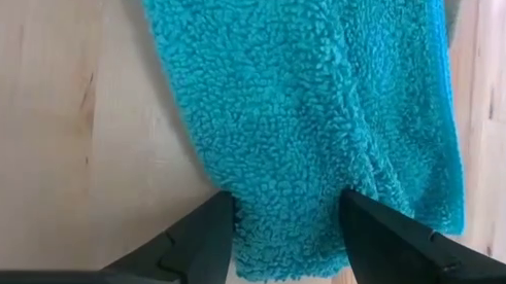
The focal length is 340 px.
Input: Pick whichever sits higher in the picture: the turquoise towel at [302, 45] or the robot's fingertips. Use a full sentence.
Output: The turquoise towel at [302, 45] is higher in the picture.
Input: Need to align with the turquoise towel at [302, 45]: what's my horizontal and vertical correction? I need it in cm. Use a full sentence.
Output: For a straight-on approach to the turquoise towel, shift the end effector 0.4 centimeters to the right and 4.8 centimeters up.
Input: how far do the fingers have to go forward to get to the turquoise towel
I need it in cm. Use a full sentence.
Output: Depth-wise, along the approach, the turquoise towel lies in front of the fingers by 1.1 centimeters.
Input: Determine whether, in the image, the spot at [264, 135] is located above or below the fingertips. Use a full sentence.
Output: In the image, the spot at [264, 135] is above the fingertips.
